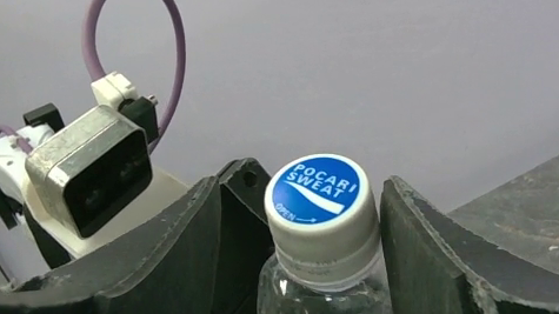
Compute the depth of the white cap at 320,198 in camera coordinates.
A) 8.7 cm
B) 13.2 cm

B)

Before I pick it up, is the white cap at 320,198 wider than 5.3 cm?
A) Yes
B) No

B)

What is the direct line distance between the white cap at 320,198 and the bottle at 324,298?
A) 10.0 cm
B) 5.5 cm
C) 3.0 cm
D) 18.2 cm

C)

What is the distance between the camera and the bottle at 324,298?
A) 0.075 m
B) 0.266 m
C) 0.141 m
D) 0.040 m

C)

